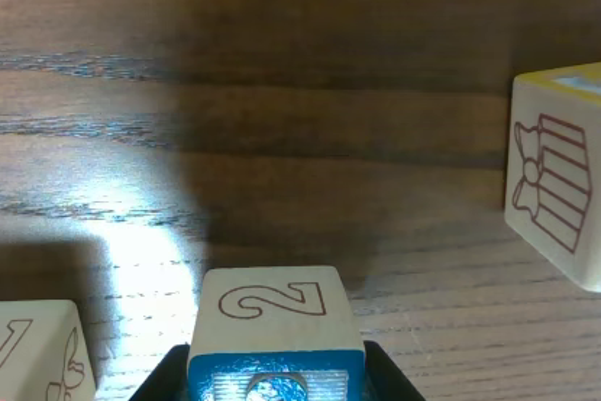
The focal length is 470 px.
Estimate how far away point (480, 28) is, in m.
0.084
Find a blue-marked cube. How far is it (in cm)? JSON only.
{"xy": [277, 355], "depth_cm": 7.5}
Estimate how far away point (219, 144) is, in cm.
9.1
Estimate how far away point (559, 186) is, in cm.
7.7
